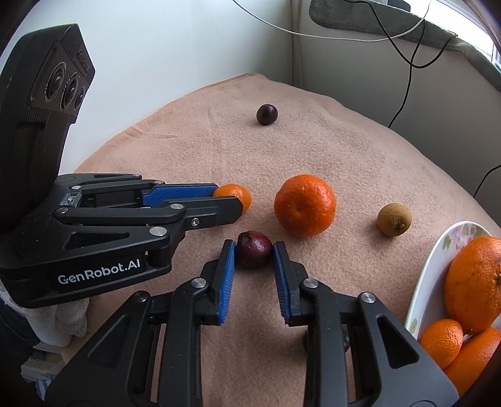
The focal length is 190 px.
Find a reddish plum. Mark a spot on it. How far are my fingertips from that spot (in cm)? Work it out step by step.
Where the fingertips would meet: at (253, 251), depth: about 12.9 cm
Reddish plum: at (254, 253), depth: about 11.2 cm
Ahead = object depth - fingertip depth = 11.2 - 12.9 = -1.7 cm
Right of the fingertips: about 0.0 cm
Down from the fingertips: about -0.4 cm
Distance = sqrt(ahead^2 + right^2 + down^2) = sqrt((-1.7)^2 + 0.0^2 + (-0.4)^2) = 1.7 cm
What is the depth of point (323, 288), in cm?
7.3
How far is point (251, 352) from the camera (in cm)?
8.5
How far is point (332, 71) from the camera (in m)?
0.319
